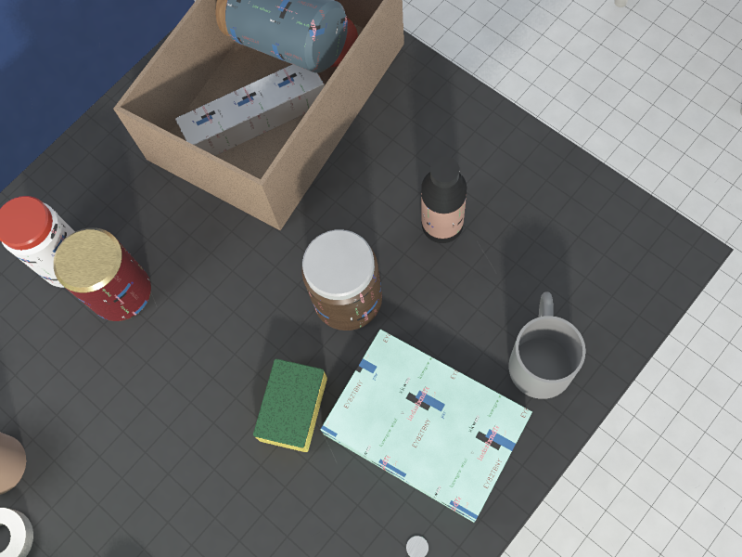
Please tell me the depth of the bottle @ 443,200 as seen from the camera. In cm, please. No need to be exact.
Answer: 89 cm
Estimate the distance that separates the can @ 102,274 and pixel 153,227. In cm, please. No need to be exact.
Answer: 15 cm
Please determine how far apart the jar @ 342,279 and pixel 293,280 are. In cm, please. No need to be exact.
Answer: 14 cm
